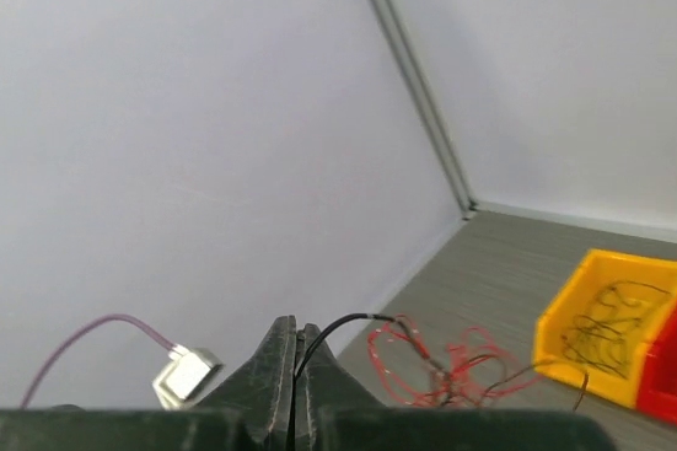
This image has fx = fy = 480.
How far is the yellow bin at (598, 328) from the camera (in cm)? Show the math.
True size: about 18.1 cm
Edges: (575, 386), (634, 256)
Apparent size = sqrt((634 - 575)^2 + (386 - 256)^2) = 143 px
Depth = focal length * true size / apparent size = 480 * 18.1 / 143 = 60.8 cm
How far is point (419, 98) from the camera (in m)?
0.88
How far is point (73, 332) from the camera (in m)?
0.68
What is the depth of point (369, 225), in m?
0.91
